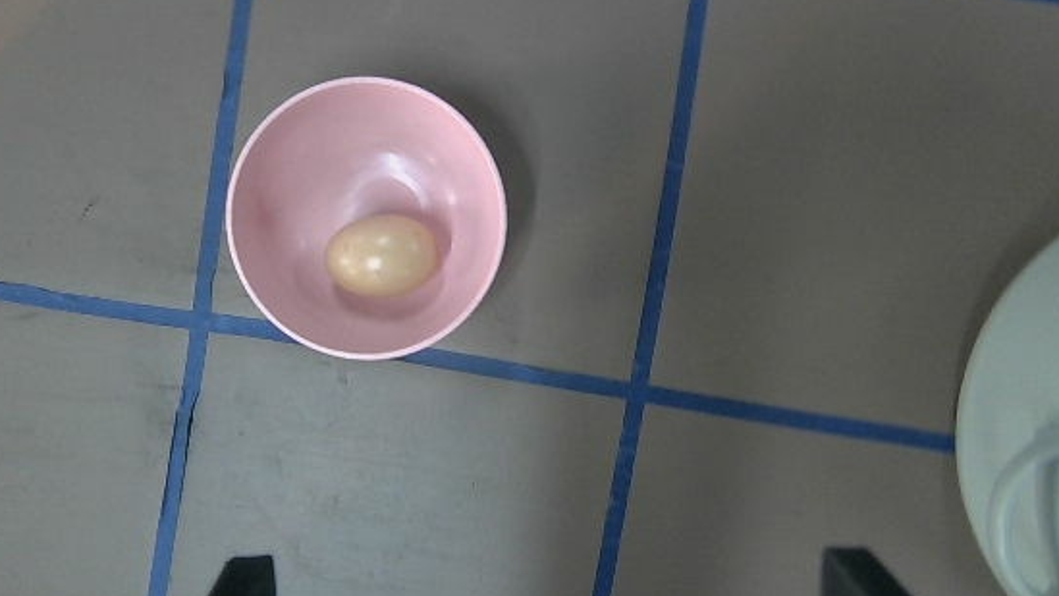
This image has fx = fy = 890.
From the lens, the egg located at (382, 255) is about 45.0cm away.
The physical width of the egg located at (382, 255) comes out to 5.7cm.
